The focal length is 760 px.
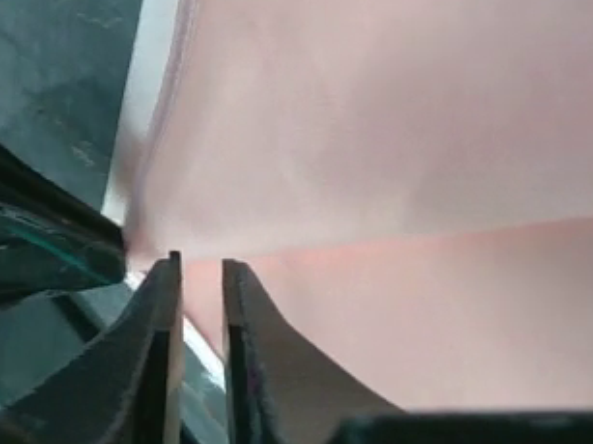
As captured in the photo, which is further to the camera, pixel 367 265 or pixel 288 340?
pixel 367 265

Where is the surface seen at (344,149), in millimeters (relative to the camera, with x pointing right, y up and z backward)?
(12, 19, -201)

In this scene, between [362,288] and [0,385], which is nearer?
[362,288]

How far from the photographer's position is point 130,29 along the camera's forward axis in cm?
25.5

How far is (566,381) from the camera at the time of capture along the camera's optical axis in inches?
6.85

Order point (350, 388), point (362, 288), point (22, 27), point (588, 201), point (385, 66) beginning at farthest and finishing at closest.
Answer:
point (22, 27), point (362, 288), point (385, 66), point (588, 201), point (350, 388)

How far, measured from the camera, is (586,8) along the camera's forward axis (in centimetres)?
15.0

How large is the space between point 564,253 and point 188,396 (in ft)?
0.543

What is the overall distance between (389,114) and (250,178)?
57mm

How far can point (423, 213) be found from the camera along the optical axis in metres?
0.189

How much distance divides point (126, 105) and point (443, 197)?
5.05 inches

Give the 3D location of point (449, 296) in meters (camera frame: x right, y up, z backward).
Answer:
(0.037, -0.018, -0.190)

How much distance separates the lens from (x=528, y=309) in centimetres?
17.6

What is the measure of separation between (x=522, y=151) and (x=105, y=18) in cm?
16.2

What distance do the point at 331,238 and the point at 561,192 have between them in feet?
0.222

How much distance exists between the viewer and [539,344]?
0.176 m

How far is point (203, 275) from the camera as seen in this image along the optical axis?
0.258 meters

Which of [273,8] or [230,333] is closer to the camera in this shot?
[230,333]

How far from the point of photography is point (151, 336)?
104 millimetres

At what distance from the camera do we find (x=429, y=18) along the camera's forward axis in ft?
0.571

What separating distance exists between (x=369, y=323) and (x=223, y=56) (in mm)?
89

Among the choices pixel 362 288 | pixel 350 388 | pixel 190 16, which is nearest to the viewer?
pixel 350 388

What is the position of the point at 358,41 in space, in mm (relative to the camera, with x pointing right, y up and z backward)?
(15, 45, -189)
